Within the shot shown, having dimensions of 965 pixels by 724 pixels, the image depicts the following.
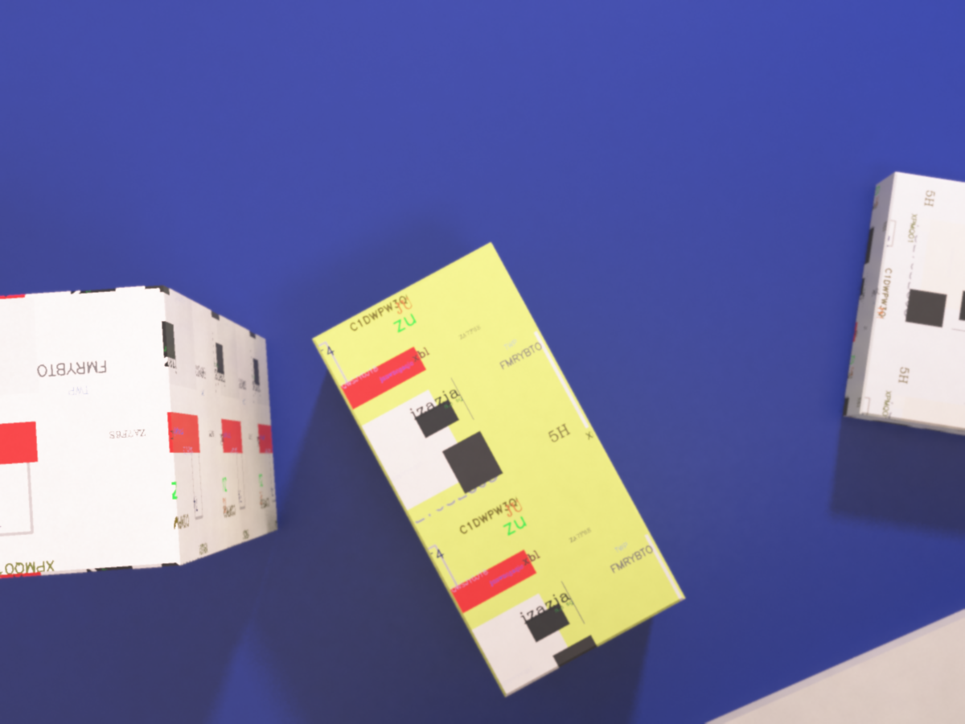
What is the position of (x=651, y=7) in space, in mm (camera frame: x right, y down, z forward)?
(60, -125, 634)

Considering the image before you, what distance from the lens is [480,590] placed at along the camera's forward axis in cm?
54.7

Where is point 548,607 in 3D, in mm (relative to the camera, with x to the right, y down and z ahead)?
(20, 75, 547)

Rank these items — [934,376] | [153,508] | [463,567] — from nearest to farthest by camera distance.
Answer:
[153,508] → [463,567] → [934,376]

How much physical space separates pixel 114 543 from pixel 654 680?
0.256 meters

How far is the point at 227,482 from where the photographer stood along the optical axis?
20.08 inches

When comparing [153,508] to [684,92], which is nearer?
[153,508]

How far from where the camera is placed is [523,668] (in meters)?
0.546

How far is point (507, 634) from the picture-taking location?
21.50 inches

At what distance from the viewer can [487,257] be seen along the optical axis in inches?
21.73

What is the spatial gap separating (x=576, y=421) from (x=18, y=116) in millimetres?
233

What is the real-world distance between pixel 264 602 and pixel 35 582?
0.080 meters

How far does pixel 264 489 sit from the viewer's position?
594 millimetres

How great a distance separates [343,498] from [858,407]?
0.585 ft

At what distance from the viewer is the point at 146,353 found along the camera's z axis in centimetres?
42.5

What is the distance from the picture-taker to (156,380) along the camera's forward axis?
425 mm

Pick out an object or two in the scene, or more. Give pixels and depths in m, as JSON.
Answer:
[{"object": "box", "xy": [498, 469], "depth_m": 0.549}]

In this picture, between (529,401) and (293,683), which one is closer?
(529,401)
